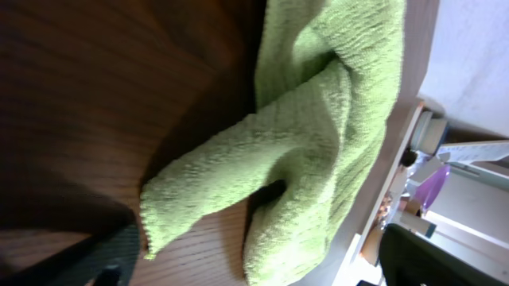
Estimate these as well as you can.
Prompt: Looking at the gripper, is the light-green cloth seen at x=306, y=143 off to its left or its right? Answer in JSON.
Response: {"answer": "right"}

Prompt: State the up/down offset of the light-green cloth from the gripper's pointing line in the gripper frame. Give it in cm. Answer in JSON. Count up as positive.
Response: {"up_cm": 1.8}

Prompt: Robot, how far forward along the approach axis is the light-green cloth from your fingertips (cm)? Answer in JSON.
Response: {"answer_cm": 4.0}

